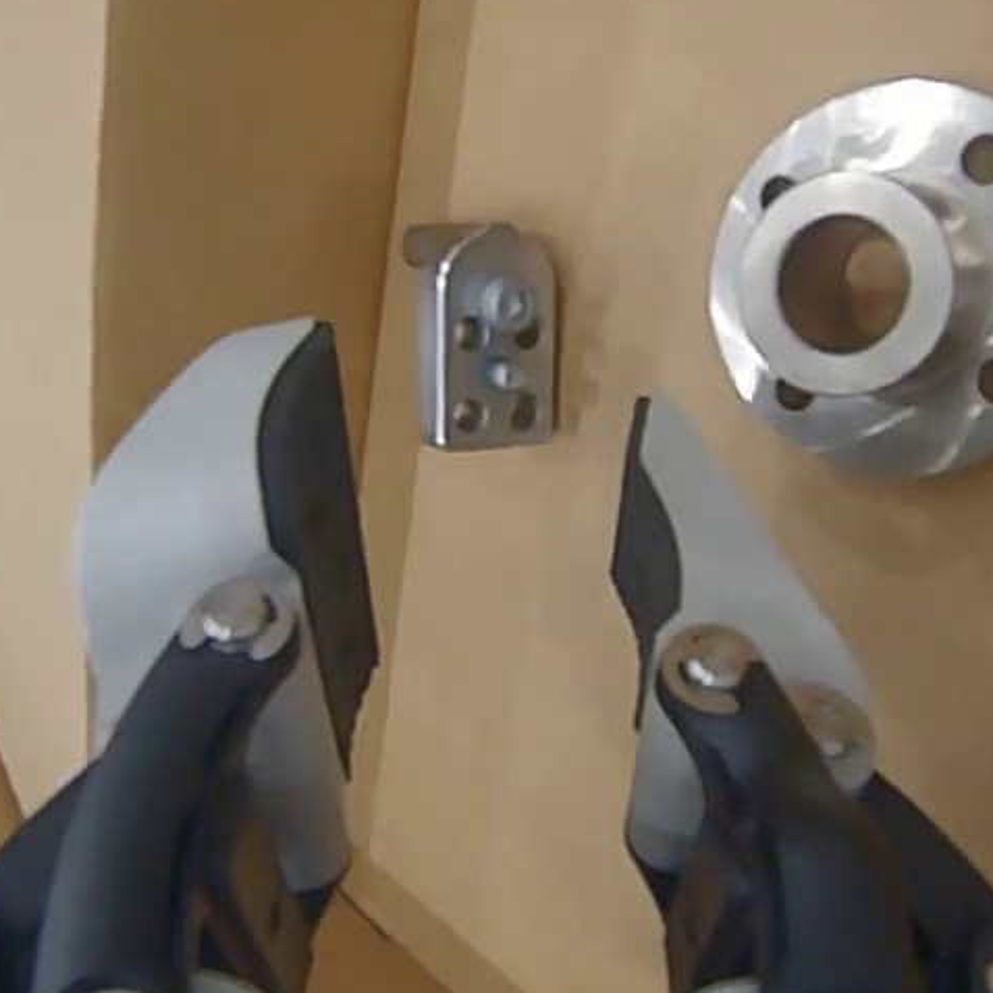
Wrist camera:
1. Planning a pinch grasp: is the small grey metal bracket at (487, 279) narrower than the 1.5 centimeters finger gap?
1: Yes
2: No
2
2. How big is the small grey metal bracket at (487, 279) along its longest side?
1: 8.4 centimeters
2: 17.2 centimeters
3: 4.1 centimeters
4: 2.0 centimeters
3
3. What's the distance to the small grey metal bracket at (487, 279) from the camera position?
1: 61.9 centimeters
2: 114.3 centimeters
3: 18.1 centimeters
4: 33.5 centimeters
3
